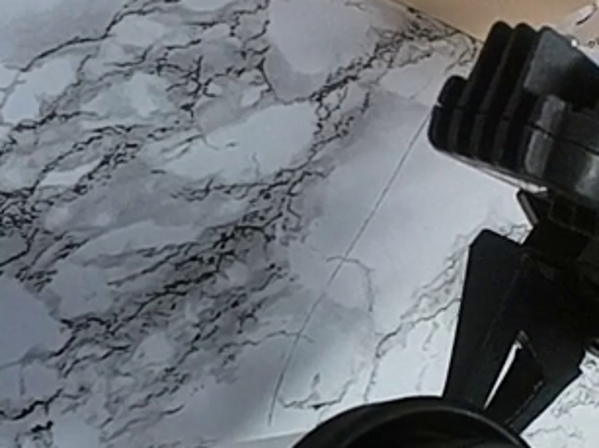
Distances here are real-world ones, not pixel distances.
How far is point (328, 43) to point (39, 423)? Answer in a sentence.
The 3D distance between point (328, 43) and point (39, 423) comes to 0.202 meters.
how far point (594, 254) from point (303, 396)
Answer in a sentence.
Point (303, 396) lies at a distance from point (594, 254) of about 0.119 meters.
Find the distance between point (479, 263) and point (537, 263). Answer in a sentence.
The distance from point (479, 263) to point (537, 263) is 0.017 meters.
